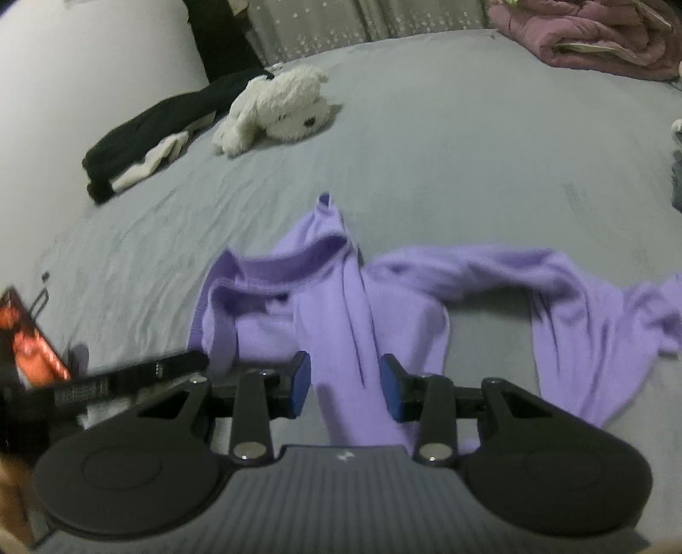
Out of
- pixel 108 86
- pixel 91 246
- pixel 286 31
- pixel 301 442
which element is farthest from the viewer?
pixel 286 31

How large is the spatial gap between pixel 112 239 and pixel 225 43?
7.350 ft

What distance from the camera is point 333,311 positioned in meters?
0.216

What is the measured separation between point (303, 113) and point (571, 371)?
50.7 centimetres

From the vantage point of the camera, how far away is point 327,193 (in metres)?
0.325

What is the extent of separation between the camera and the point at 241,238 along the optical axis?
34.8 centimetres

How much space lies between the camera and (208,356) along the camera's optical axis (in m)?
0.205

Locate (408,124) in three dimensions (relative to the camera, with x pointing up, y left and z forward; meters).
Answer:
(0.233, -0.096, 0.419)

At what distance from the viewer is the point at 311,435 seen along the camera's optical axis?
0.187 m

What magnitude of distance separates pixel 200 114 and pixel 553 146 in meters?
0.904

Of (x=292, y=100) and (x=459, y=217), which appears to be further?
(x=292, y=100)

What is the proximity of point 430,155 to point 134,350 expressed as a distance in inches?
16.01

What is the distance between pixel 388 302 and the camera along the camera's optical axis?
0.205m

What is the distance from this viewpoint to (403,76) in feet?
1.963

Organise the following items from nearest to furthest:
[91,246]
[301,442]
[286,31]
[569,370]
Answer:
[569,370] < [301,442] < [91,246] < [286,31]

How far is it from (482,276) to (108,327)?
427 mm

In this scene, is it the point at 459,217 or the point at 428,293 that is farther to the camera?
the point at 459,217

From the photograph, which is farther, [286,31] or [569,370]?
[286,31]

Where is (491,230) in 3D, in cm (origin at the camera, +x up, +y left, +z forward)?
(4.5, -12.7, 24.9)

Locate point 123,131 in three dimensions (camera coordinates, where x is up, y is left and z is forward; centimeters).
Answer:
(44.3, 64.2, 68.7)

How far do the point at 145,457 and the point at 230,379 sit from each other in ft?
0.602

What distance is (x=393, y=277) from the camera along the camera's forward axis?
0.212m

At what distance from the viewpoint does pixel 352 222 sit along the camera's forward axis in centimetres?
30.8
